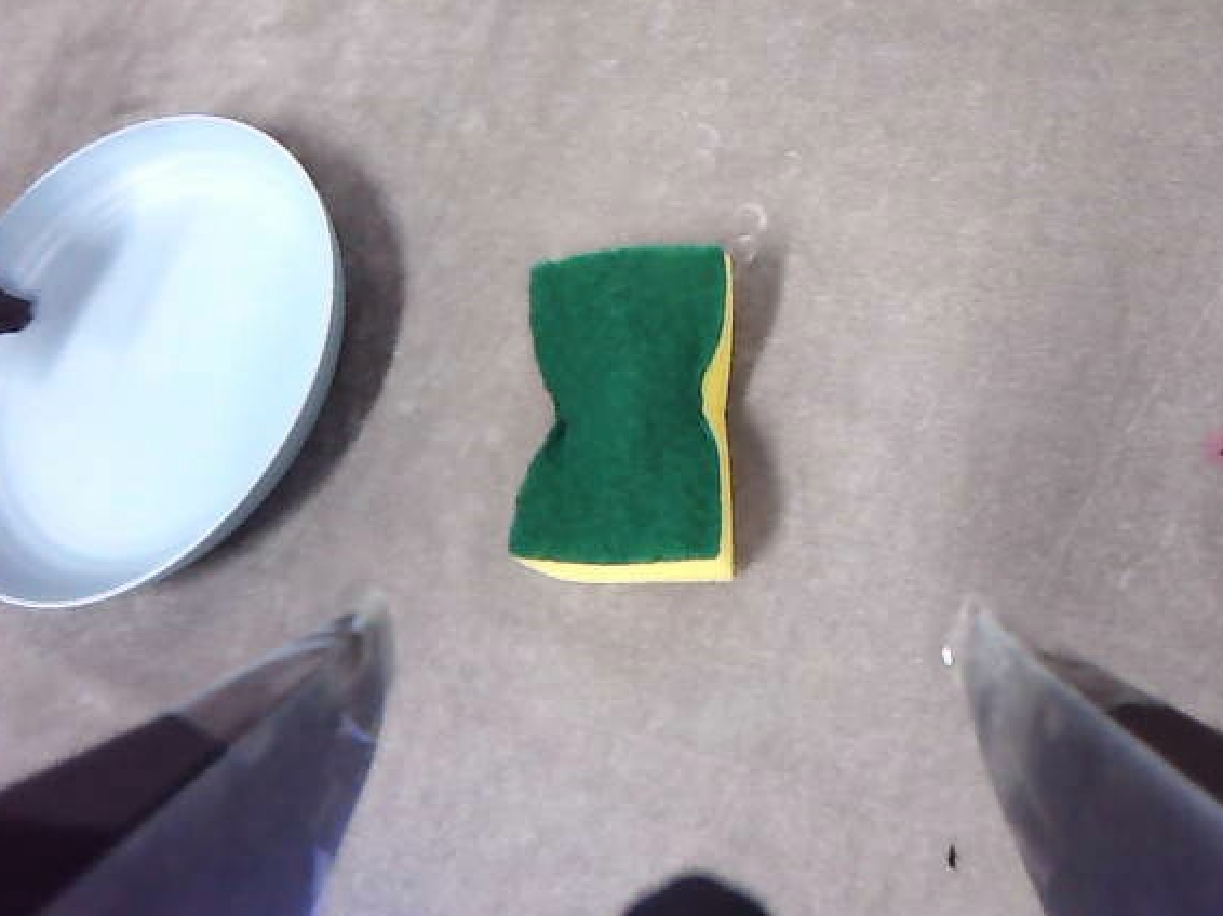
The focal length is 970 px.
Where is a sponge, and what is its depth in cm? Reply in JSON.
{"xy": [627, 482], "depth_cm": 28.7}
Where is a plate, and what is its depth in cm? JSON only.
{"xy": [156, 396], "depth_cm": 38.9}
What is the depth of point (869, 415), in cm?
30.5
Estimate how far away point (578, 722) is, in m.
0.305
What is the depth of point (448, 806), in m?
0.309
